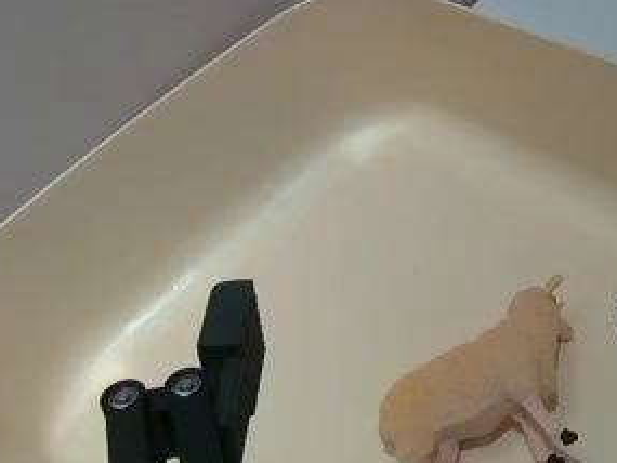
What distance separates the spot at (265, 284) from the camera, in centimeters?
38.5 centimeters
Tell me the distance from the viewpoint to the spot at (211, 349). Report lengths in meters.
0.167 meters
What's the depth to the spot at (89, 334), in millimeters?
376 millimeters
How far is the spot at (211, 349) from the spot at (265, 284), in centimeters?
21.8 centimeters
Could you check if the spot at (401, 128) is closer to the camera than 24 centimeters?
No
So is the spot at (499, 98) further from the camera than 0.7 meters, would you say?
No
